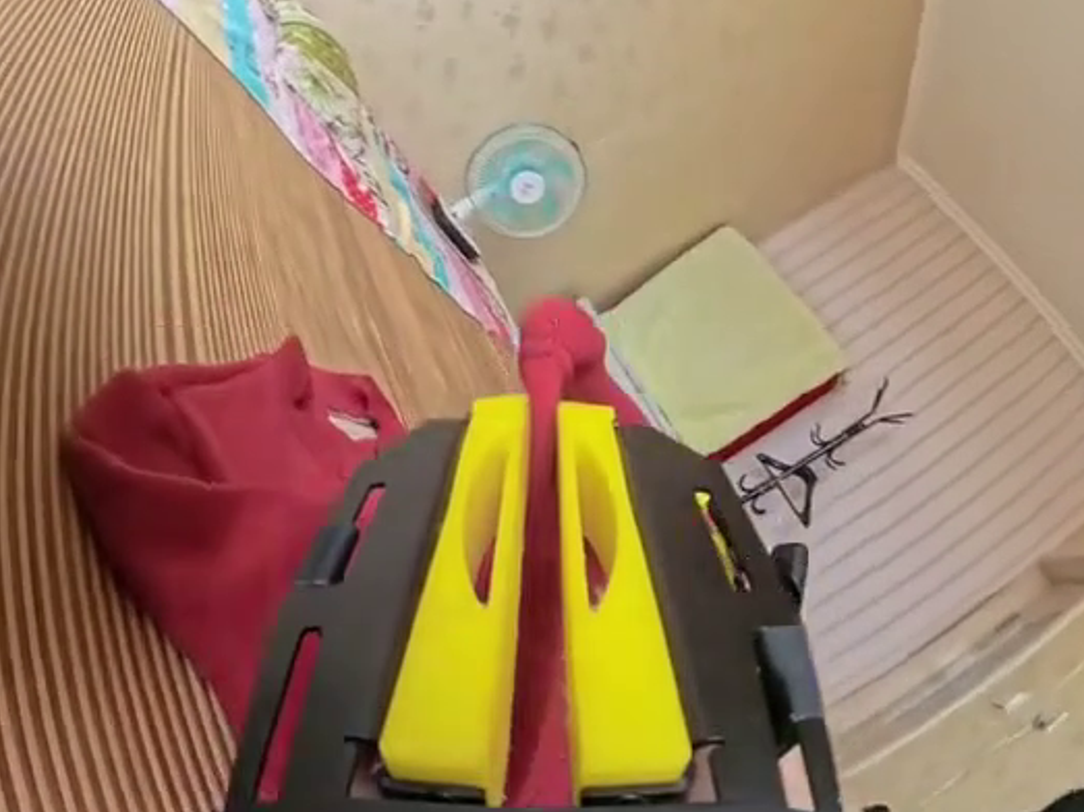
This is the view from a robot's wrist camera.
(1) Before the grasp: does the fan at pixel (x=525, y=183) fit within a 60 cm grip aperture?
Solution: yes
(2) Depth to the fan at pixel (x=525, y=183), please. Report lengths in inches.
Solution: About 86.6 in from the camera.
